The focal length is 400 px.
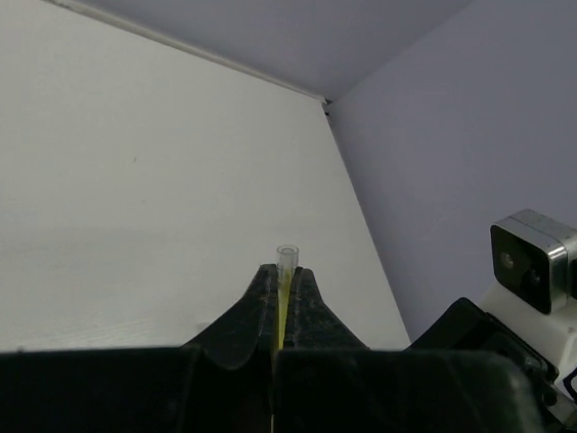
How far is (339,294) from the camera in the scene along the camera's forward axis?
2.040 feet

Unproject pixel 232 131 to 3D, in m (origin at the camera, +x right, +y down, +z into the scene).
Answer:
(-0.082, -0.125, 0.598)

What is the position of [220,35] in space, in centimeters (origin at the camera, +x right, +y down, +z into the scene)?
(-10.1, -27.0, 60.9)

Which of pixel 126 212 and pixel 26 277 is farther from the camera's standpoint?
pixel 126 212

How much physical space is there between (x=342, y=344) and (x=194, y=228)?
417 mm

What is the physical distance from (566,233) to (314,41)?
0.59 m

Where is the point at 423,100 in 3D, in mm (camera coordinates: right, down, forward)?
(256, -220, 759)

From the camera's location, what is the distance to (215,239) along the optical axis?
0.49 meters

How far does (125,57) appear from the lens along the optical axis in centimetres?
50.6

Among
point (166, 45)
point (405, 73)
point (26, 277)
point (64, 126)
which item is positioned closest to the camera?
point (26, 277)

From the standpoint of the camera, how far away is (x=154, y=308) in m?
0.40

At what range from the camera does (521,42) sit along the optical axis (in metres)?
0.65

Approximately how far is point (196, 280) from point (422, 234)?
0.47 m

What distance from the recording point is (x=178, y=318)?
41.3 cm

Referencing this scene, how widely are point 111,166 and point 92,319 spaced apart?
16.4 centimetres

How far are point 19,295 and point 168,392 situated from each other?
355 millimetres

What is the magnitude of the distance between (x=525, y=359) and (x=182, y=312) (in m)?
0.33

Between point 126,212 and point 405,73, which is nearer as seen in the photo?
point 126,212

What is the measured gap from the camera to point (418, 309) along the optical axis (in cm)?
75.3

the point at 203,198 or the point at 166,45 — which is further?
the point at 166,45

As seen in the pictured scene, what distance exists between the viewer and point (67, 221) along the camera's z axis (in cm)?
37.5

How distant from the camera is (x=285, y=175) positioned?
2.125ft

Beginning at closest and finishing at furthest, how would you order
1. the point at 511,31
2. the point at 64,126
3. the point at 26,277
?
the point at 26,277 < the point at 64,126 < the point at 511,31
